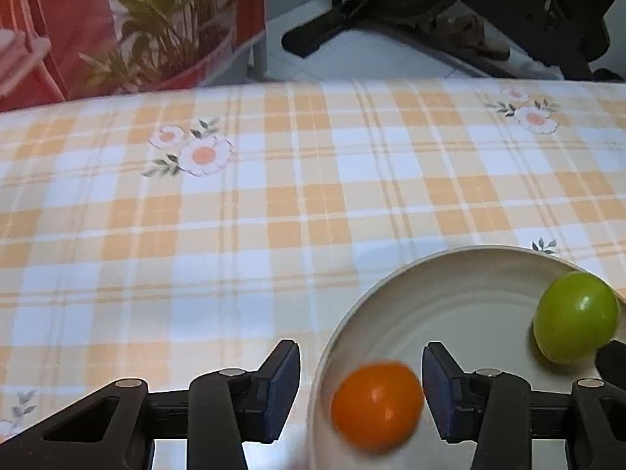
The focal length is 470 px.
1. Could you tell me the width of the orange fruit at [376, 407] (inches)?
Around 1.7 in across.
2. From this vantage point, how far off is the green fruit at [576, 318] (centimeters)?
Roughly 20.7 cm from the viewpoint.
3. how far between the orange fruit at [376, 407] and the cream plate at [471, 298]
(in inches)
Estimated: 3.5 in.
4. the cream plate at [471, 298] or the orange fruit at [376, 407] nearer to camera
That would be the orange fruit.
